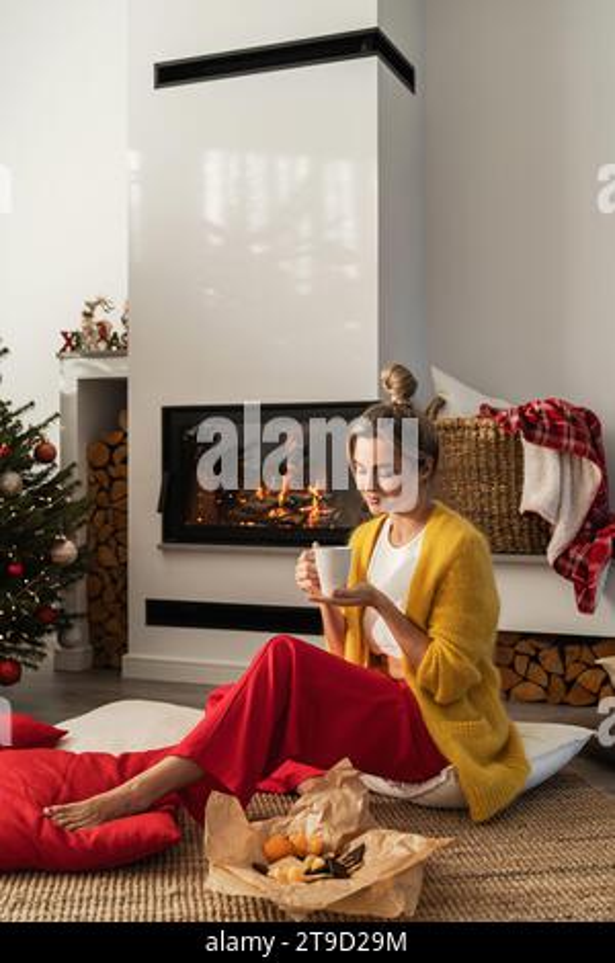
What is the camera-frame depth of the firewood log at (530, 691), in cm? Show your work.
Edges: (510, 692), (545, 692)
Physical size parallel to the image plane: about 12.0 cm
Size in the image = 545 - 510 = 35 px
Focal length: about 1100 px
Depth = focal length * physical size / size in the image = 1100 * 12.0 / 35 = 377.1 cm
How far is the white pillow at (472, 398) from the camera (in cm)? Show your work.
Edges: (430, 368), (509, 405)
Physical size parallel to the image plane: about 31.2 cm
Size in the image = sqrt((509 - 430)^2 + (405 - 368)^2) = 87 px
Depth = focal length * physical size / size in the image = 1100 * 31.2 / 87 = 394.5 cm
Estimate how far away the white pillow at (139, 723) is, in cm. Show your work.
Edges: (59, 726), (202, 711)
Physical size parallel to the image plane: about 36.5 cm
Size in the image = sqrt((202 - 59)^2 + (726 - 711)^2) = 144 px
Depth = focal length * physical size / size in the image = 1100 * 36.5 / 144 = 278.8 cm
